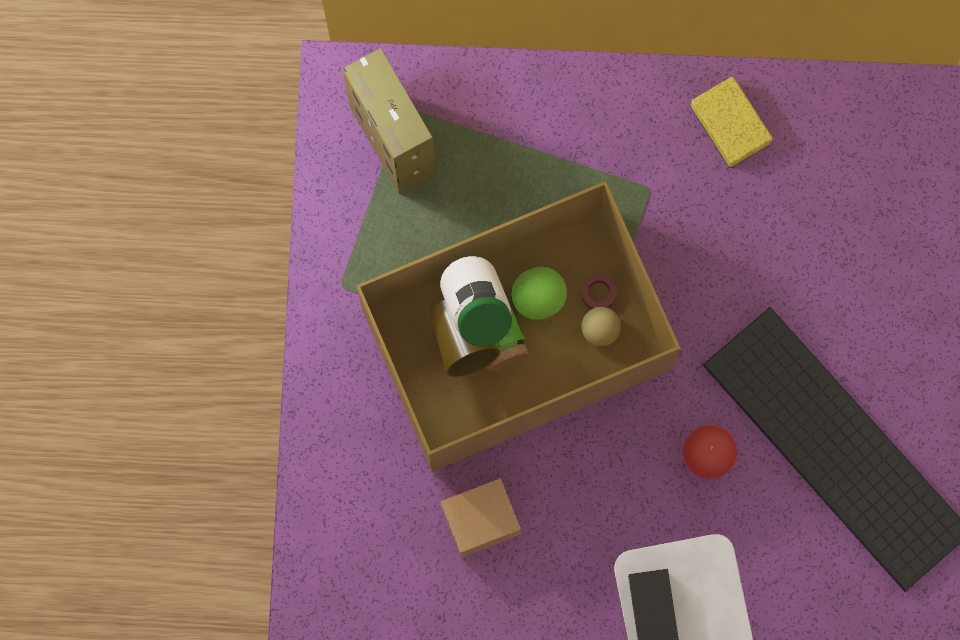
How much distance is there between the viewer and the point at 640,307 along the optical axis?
4.28 metres

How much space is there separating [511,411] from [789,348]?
16.21 inches

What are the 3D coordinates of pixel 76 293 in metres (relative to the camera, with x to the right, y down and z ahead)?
(-0.717, -0.047, 5.236)

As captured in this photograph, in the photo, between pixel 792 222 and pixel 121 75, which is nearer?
pixel 792 222

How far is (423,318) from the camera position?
14.041 feet

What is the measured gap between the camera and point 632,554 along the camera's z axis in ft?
13.33

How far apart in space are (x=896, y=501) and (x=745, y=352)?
0.30 meters

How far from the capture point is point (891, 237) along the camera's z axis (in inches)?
169.38

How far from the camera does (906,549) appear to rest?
13.777 ft

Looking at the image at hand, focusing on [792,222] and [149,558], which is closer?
[792,222]

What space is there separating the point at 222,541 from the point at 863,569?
4.497 ft

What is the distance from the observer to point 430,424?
4.25 metres

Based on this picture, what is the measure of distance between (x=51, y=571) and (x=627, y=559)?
1.44 metres

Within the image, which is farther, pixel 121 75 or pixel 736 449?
pixel 121 75

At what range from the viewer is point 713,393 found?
4.26 metres

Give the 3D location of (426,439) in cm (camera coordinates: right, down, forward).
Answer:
(-7.7, 17.2, 424.6)

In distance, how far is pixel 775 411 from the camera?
4.24 metres
